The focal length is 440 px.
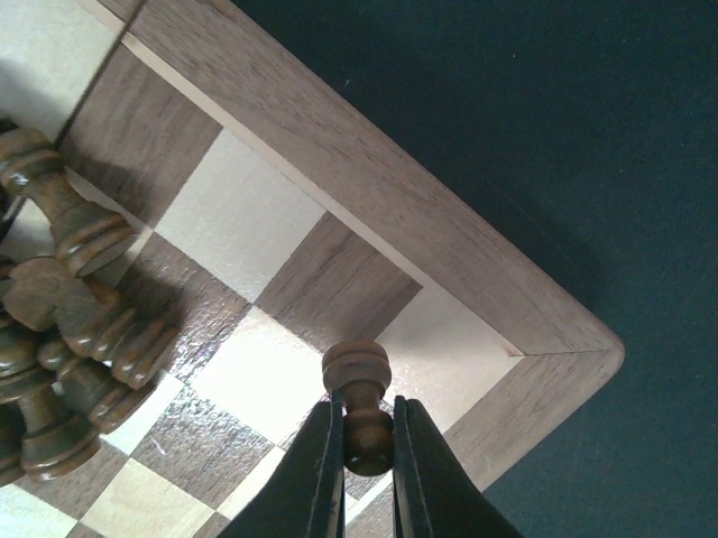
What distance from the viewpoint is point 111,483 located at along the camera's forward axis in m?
0.128

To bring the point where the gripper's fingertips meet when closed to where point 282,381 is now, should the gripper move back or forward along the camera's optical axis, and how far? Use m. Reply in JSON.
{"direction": "forward", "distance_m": 0.021}

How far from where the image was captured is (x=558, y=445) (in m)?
0.148

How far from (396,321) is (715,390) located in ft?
0.374

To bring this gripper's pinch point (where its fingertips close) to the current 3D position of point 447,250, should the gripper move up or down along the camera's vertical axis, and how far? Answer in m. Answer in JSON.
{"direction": "up", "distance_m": 0.038}

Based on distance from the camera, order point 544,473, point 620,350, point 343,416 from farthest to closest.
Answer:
point 544,473 → point 620,350 → point 343,416

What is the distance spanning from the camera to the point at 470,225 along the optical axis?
0.341ft

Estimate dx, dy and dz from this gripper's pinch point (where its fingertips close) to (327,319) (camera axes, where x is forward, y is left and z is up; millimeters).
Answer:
(16, 10, 21)

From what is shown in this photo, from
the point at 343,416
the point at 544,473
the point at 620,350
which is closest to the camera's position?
the point at 343,416

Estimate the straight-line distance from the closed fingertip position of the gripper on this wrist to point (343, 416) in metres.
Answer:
0.007

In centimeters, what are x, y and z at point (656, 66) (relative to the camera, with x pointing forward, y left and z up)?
(11.5, -8.0, 5.4)

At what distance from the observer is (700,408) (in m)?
0.143

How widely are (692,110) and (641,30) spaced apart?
2.6cm

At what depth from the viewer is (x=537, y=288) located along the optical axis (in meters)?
0.108

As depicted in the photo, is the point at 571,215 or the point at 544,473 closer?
the point at 571,215

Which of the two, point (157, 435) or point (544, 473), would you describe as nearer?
point (157, 435)

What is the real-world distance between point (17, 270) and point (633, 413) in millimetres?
181

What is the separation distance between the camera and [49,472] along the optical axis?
108 millimetres

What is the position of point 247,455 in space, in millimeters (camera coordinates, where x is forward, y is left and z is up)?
(124, 30, -53)

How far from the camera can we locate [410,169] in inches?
3.97

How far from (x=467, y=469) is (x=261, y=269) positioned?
8.0 centimetres

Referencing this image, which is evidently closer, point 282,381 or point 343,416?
point 343,416

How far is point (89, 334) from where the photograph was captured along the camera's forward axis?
0.318 feet

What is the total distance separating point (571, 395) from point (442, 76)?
92 mm

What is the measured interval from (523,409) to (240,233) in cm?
8.7

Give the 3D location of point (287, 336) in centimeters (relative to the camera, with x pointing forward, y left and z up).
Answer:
(11.3, 1.7, -1.7)

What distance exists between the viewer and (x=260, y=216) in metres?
0.104
